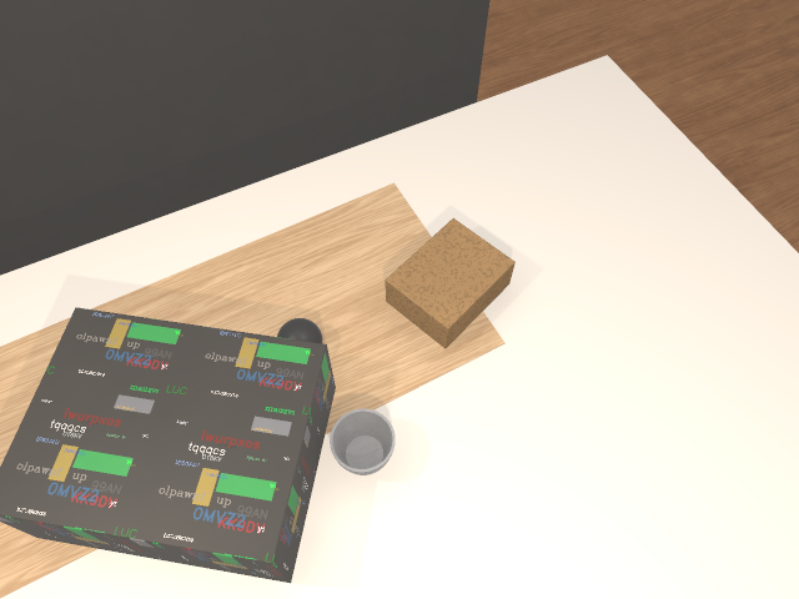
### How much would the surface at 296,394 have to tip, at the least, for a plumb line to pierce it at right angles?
~0 deg

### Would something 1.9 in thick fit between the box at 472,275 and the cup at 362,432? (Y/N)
Y

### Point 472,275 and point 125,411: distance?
~12.8 in

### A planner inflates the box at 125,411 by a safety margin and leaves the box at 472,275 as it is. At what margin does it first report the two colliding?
~3.9 in

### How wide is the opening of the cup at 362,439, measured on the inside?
~1.9 in

